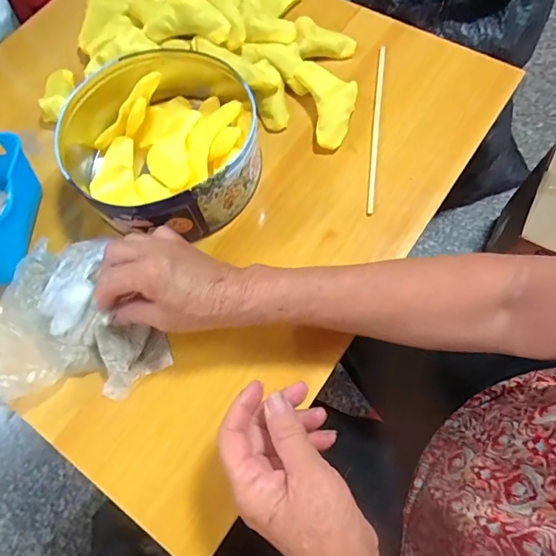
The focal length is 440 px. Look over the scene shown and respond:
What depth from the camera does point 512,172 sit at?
0.991m

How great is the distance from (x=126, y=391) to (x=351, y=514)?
0.228 meters

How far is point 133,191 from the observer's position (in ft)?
1.470

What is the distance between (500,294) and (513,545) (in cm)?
15.1

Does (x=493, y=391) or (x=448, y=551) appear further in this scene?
(x=493, y=391)

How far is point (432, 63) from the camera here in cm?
51.0

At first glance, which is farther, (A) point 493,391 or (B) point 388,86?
(B) point 388,86

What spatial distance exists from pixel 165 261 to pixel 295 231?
6.43 inches

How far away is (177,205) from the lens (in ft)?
1.306

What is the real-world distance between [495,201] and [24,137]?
92.6 cm

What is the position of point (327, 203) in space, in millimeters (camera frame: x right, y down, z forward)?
(52, -78, 463)

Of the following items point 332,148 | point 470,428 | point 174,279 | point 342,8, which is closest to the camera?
point 174,279

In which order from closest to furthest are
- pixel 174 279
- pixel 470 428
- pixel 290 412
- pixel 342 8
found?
pixel 290 412
pixel 174 279
pixel 470 428
pixel 342 8

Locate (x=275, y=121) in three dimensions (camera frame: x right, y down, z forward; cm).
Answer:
(-0.3, -17.5, 49.4)

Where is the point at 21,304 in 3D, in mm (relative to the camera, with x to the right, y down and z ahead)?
(-242, 26, 418)

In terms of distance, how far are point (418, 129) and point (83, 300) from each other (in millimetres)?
390

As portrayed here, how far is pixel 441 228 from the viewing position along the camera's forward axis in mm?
991

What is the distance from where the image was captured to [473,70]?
1.656 feet

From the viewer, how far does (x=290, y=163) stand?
19.09 inches

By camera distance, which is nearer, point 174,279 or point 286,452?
point 286,452

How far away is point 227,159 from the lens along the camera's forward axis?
1.485 feet

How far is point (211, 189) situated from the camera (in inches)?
15.72

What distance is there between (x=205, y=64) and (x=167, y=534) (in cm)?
43.6
